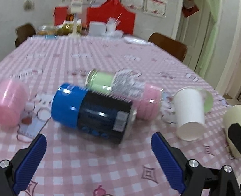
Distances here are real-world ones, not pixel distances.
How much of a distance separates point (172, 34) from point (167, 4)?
37.1 centimetres

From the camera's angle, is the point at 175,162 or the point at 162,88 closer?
the point at 175,162

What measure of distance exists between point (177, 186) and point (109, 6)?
117.7cm

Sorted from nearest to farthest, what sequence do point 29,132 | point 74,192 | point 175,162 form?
point 175,162 → point 74,192 → point 29,132

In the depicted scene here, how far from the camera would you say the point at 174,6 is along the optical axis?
49.57 inches

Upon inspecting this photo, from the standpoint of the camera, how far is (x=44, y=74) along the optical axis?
13.05 inches

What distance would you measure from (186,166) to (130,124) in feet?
0.35

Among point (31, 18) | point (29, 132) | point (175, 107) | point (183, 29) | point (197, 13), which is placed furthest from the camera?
point (183, 29)

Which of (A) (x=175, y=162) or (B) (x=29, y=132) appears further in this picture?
(B) (x=29, y=132)

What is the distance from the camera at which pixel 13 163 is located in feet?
0.20

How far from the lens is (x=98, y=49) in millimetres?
589

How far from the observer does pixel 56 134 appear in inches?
7.57

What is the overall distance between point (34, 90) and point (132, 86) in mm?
214

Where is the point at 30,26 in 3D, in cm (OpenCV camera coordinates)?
(-66.0, -55.3, 79.5)

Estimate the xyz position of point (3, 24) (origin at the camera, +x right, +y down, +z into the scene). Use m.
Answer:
(-1.075, -0.711, 0.827)

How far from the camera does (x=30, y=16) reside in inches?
35.82

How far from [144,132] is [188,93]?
117mm

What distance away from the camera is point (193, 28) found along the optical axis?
187.0cm

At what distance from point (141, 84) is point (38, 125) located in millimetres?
185

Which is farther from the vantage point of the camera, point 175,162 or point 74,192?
point 74,192

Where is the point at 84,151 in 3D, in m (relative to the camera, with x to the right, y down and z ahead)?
(-0.049, 0.075, 0.182)

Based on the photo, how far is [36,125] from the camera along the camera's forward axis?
0.638 ft

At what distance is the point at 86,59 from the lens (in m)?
0.46
